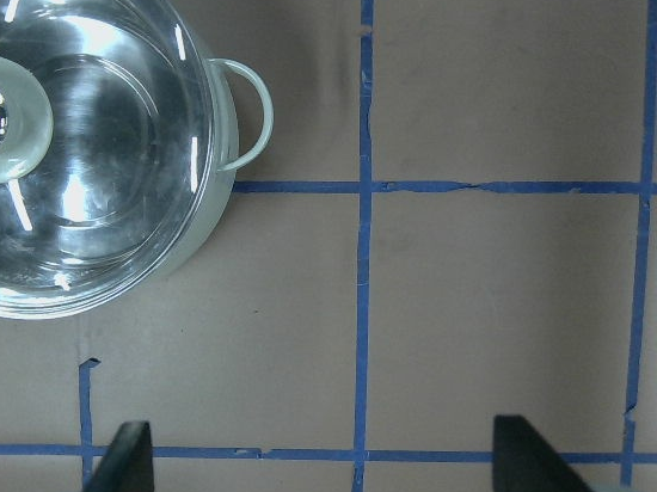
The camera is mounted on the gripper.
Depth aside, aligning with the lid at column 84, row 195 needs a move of 14.8 cm left and 6.2 cm up.
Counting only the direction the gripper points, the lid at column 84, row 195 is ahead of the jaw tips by 23.3 cm.
